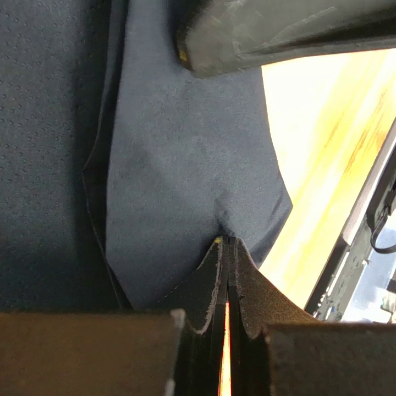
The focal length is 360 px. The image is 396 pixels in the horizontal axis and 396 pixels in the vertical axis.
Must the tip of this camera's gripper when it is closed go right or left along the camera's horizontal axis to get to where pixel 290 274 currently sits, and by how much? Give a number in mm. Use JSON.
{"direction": "right", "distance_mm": 51}

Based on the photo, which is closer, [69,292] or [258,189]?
[69,292]

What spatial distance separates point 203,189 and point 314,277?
0.21 meters

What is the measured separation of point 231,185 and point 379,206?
30.7 cm

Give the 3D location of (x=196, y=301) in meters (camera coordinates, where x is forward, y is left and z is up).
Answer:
(0.083, 0.000, -0.024)

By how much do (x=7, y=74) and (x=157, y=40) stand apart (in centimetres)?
3.6

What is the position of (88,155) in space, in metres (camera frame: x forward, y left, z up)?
(0.092, 0.027, 0.011)

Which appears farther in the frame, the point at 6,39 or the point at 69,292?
the point at 69,292

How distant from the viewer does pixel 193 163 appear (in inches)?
4.66

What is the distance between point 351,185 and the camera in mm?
305

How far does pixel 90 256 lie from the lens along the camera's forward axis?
4.02 inches

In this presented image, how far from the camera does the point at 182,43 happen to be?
90 millimetres

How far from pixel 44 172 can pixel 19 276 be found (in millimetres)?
25

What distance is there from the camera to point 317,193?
0.24 metres

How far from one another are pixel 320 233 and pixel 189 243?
0.17 metres

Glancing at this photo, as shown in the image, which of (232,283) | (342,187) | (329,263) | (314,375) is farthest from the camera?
(329,263)

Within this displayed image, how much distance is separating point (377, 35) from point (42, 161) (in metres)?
0.08

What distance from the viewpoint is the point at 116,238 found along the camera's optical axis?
0.338 feet

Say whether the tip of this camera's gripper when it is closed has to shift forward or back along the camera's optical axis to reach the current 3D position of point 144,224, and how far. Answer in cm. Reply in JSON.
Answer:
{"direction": "back", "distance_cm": 3.8}

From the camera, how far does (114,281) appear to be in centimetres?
10.8

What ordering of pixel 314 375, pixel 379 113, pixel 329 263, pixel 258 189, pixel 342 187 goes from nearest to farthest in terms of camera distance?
pixel 314 375, pixel 258 189, pixel 342 187, pixel 379 113, pixel 329 263

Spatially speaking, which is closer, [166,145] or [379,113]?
[166,145]

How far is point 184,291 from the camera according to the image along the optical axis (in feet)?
0.29

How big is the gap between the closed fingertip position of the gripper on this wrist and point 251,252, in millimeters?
29

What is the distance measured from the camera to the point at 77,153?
3.53 inches

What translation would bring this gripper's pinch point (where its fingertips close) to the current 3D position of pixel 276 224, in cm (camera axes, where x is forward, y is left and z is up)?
(3.6, -2.9, 0.7)

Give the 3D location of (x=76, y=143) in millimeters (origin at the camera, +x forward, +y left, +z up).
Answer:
(89, 29, 13)
